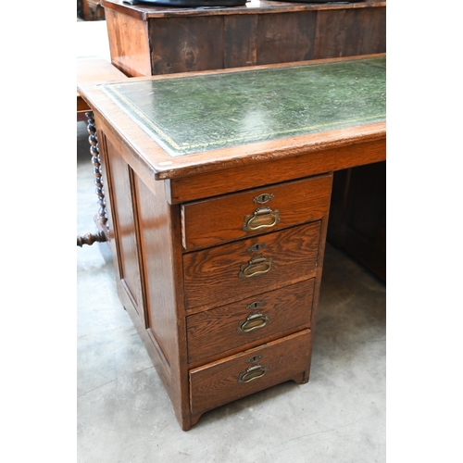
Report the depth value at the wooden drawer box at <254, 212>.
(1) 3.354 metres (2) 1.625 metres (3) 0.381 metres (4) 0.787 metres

2

